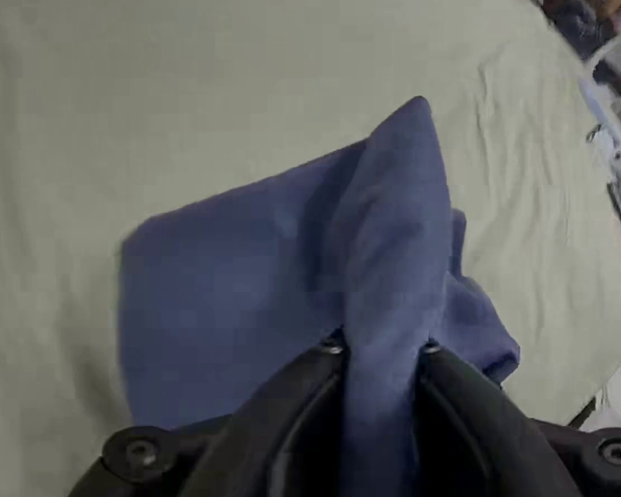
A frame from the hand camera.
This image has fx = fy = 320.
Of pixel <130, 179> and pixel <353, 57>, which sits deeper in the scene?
pixel <353, 57>
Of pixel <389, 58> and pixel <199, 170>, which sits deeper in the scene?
pixel <389, 58>
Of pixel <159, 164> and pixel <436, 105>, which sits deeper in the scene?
pixel <436, 105>
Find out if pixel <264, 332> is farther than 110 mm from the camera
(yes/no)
yes
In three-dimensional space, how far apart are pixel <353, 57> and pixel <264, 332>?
~294 mm
